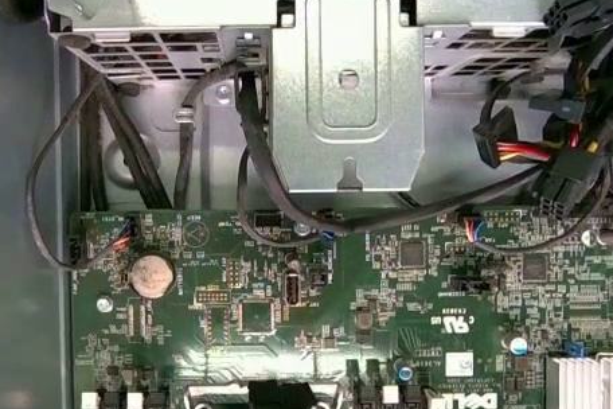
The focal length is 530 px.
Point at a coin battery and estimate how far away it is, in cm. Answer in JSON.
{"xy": [149, 273], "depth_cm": 24.7}
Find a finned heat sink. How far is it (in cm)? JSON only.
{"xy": [604, 397], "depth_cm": 24.2}
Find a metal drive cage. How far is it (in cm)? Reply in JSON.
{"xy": [348, 39], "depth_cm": 16.8}
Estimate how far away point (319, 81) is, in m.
0.169
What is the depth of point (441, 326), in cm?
25.2
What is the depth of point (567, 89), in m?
0.184
